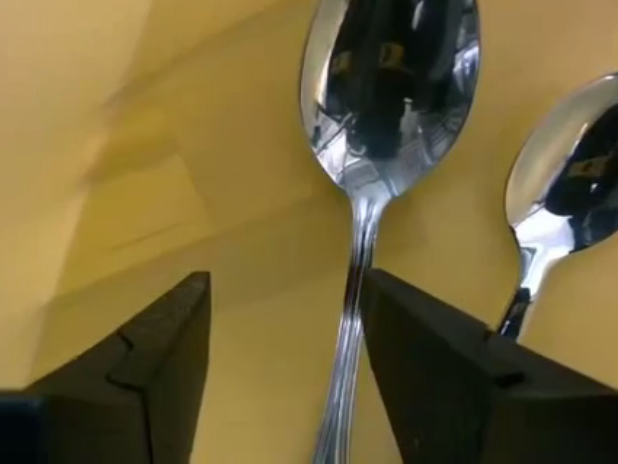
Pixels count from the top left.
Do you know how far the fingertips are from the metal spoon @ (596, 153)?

7.3 centimetres

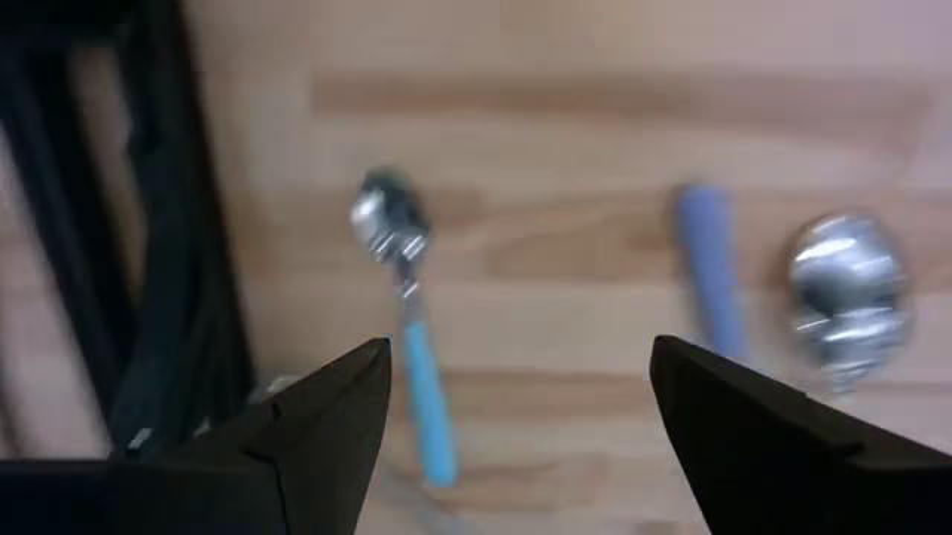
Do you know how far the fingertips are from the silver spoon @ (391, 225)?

11.4 centimetres

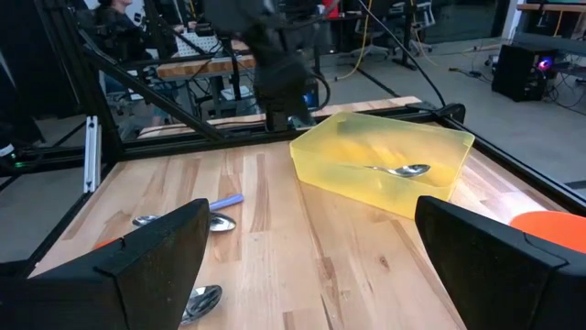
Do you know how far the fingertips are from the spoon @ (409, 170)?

42.6 centimetres

